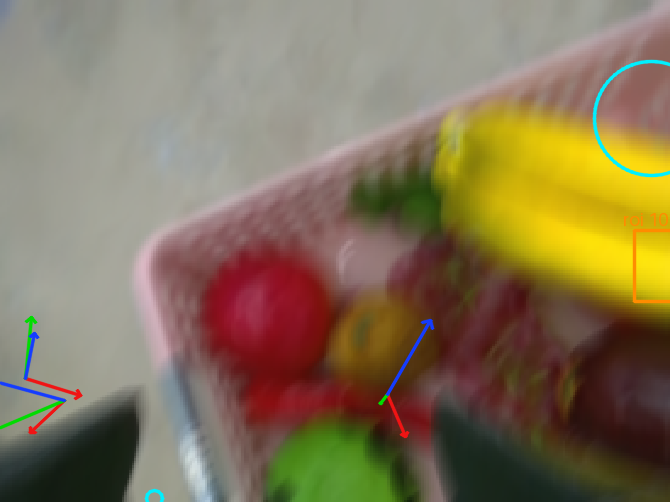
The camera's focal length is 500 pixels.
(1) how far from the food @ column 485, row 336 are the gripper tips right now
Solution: 14.8 cm
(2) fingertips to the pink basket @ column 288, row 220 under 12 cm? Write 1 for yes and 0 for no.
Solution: 0
